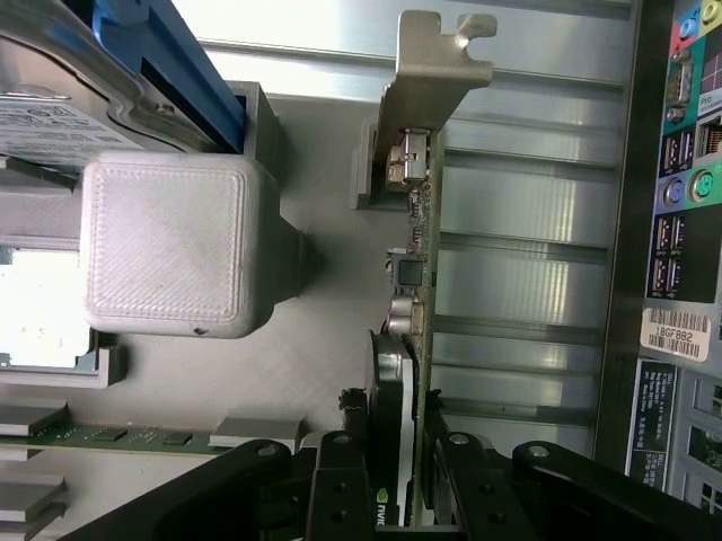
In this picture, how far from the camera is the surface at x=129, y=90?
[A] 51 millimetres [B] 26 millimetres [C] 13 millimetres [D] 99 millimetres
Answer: D
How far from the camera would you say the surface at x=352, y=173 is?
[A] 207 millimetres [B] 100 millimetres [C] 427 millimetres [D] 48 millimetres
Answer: A
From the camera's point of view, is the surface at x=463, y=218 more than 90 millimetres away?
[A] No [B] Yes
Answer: B
